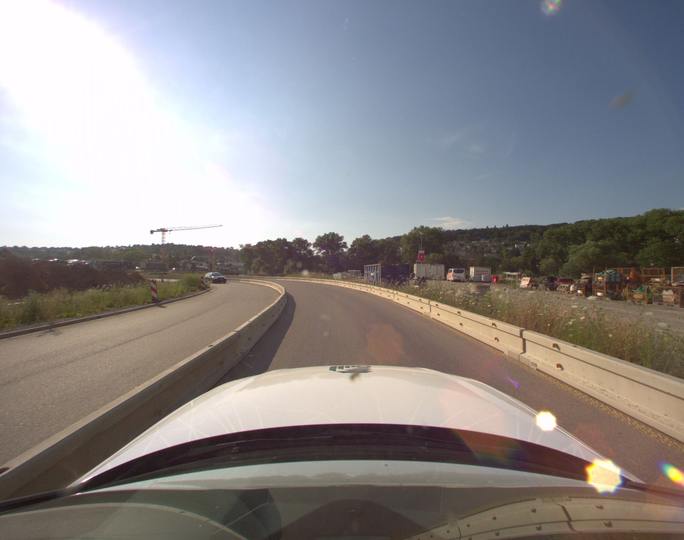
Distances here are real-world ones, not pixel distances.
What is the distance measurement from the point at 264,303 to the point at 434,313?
8.37 meters

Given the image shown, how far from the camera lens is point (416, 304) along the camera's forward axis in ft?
30.8

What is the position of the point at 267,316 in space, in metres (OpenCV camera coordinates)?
(-2.18, 1.32, 7.08)

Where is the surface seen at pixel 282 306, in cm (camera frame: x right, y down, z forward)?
(-256, 149, 1012)

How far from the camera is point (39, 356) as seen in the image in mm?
5128

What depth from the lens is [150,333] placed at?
6967 mm

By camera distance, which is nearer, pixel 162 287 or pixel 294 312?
pixel 294 312

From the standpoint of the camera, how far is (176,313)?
1053cm

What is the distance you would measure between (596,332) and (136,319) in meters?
12.4

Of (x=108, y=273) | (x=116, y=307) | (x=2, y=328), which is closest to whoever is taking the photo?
(x=2, y=328)

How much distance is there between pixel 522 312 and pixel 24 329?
13659 mm

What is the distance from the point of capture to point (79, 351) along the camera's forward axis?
548 centimetres

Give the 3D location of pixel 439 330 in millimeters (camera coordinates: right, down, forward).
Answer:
(2265, 1492, 6253)

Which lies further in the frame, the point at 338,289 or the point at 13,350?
the point at 338,289

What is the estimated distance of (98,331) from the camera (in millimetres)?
7415

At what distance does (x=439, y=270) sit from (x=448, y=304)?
39.3m

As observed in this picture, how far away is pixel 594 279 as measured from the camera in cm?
1668

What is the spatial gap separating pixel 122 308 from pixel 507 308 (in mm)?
15488

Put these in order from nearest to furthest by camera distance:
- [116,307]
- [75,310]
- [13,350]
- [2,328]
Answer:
[13,350] < [2,328] < [75,310] < [116,307]

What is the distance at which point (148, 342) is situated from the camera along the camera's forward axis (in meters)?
5.96

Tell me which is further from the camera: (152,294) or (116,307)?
(152,294)

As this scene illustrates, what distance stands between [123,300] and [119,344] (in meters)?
10.1

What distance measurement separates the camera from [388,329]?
20.6 feet
